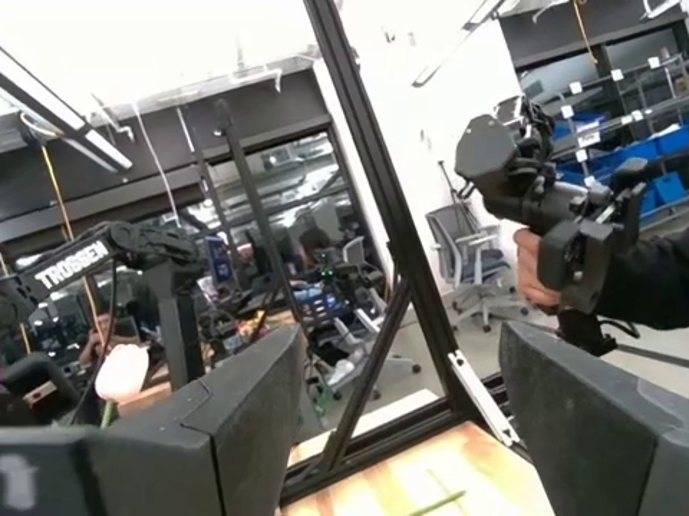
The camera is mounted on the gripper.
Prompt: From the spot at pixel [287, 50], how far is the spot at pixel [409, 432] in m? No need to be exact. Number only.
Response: 4.9

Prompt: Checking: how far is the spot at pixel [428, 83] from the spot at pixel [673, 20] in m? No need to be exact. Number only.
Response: 2.9

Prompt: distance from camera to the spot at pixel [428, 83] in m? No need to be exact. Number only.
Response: 5.1

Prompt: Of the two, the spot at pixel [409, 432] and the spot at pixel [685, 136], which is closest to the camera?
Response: spot at pixel [409, 432]

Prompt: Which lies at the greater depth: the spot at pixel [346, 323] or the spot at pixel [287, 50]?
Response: spot at pixel [287, 50]

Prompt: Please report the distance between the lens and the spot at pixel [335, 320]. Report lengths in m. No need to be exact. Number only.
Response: 2.1

